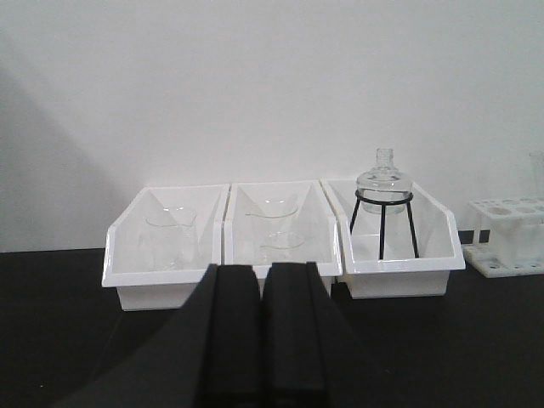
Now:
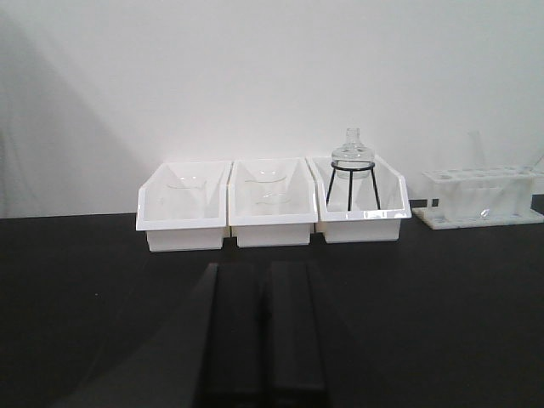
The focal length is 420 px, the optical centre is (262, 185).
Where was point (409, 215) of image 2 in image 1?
[462, 266]
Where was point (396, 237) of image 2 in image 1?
[443, 291]
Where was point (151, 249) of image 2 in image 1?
[124, 308]
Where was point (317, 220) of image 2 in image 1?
[341, 273]
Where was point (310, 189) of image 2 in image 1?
[331, 228]
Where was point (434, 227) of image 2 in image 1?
[488, 274]
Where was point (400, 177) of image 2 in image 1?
[448, 213]
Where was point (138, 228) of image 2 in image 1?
[105, 283]
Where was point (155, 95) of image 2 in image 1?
[133, 105]
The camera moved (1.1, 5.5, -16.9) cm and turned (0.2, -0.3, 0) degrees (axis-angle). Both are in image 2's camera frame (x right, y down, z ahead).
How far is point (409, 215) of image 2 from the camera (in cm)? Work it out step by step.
Match in image 1: (462, 266)
Lens distortion: small
Corrected for the turn = (462, 266) rotated by (-0.2, 0.3, 0) degrees = (465, 268)
Shift in x = 465 − 409 = 56 px
Pixels from centre = 465 − 262 = 203 px
Depth = (focal length × move right − pixels from centre × move ahead) ÷ shift = (420 × 1.1 − 203 × (-16.9)) ÷ 56 = (462 − (-3430.7)) ÷ 56 = 3892.7 ÷ 56 = 69.5 cm
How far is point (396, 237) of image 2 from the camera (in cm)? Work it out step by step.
Match in image 1: (443, 291)
Lens distortion: small
Corrected for the turn = (443, 291) rotated by (-0.2, 0.3, 0) degrees = (446, 293)
Shift in y = 293 − 237 = 56 px
Pixels from centre = 293 − 185 = 108 px
Depth = (focal length × move down − pixels from centre × move ahead) ÷ shift = (420 × 5.5 − 108 × (-16.9)) ÷ 56 = (2310 − (-1825.2)) ÷ 56 = 4135.2 ÷ 56 = 73.8 cm
